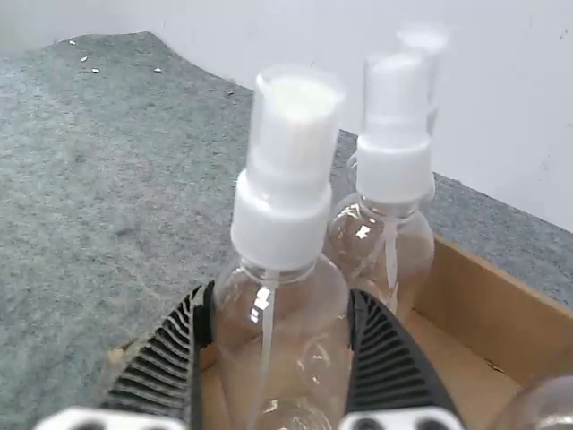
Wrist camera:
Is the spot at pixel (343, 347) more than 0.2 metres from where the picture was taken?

no

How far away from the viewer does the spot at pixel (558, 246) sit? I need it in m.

0.343 metres

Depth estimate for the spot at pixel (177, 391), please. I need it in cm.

8.8 centimetres

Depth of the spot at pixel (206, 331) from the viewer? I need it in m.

0.119 metres

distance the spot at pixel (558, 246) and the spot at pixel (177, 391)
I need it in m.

0.357 metres

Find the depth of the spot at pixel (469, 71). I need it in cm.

35.2 centimetres

